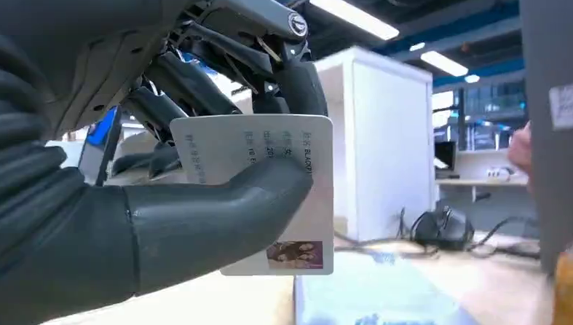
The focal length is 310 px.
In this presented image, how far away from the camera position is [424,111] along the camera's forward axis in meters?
0.436

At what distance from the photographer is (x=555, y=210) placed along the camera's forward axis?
226 mm

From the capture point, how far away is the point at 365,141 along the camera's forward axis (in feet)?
1.208

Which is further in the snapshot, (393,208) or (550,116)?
(393,208)

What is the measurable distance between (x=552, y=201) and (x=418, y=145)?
206 millimetres

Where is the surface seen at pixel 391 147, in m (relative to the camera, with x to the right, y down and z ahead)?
(0.132, -0.019, 0.393)

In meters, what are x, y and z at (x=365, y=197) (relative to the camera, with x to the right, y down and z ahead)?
(0.092, 0.041, 0.363)

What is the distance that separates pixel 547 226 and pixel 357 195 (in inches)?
6.71

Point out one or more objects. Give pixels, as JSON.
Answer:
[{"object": "card", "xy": [315, 214]}]

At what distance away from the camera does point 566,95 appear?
0.210 m

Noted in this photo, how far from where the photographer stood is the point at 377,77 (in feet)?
1.257

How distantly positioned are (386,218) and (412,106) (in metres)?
0.157

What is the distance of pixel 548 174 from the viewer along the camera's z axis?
22.5 cm

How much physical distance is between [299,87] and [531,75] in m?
0.194

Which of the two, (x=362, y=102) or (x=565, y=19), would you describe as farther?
(x=362, y=102)

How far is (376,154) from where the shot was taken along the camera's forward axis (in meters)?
0.378

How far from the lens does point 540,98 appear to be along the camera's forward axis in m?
0.221
